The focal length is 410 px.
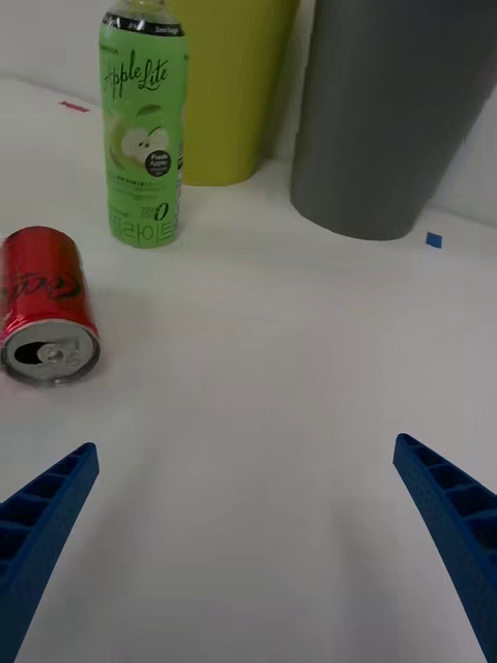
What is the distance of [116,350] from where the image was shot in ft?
0.897

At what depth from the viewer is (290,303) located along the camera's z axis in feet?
1.133

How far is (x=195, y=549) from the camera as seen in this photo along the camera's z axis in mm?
191

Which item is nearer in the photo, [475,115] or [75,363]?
[75,363]

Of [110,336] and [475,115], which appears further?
[475,115]

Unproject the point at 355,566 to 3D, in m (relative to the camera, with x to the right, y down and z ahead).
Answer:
(0.053, 0.114, 0.197)

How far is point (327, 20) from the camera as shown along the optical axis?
1.154 feet

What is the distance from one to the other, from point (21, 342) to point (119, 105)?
0.615 ft

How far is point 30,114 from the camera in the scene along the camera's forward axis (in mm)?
571

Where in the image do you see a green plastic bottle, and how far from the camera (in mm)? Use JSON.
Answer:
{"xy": [144, 134], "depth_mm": 302}

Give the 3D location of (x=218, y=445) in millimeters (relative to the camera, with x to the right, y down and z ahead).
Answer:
(-16, 65, 234)

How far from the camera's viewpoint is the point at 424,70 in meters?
0.333

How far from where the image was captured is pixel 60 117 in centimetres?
58.4

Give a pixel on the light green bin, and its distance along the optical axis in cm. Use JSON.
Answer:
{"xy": [223, 92], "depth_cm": 41.6}

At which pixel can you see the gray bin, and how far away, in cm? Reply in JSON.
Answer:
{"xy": [388, 114], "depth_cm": 36.2}

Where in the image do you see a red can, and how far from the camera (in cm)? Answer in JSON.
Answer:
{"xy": [47, 306], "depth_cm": 21.8}

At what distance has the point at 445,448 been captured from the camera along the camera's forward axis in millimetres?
259

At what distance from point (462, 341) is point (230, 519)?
0.836 feet

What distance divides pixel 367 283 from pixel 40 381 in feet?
0.950

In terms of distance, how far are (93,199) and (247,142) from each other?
19.1cm
